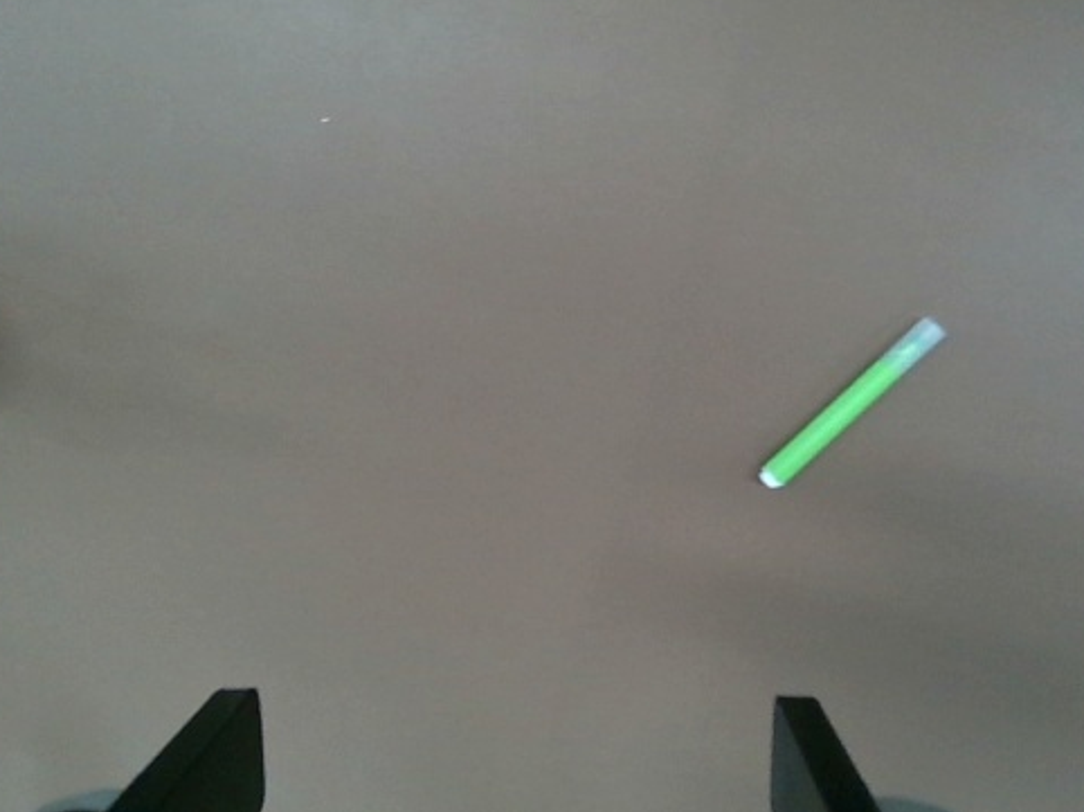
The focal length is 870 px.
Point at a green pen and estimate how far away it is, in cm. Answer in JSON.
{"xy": [786, 464], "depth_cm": 51.3}
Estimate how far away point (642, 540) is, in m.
0.543
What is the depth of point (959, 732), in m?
0.555
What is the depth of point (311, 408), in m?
0.542
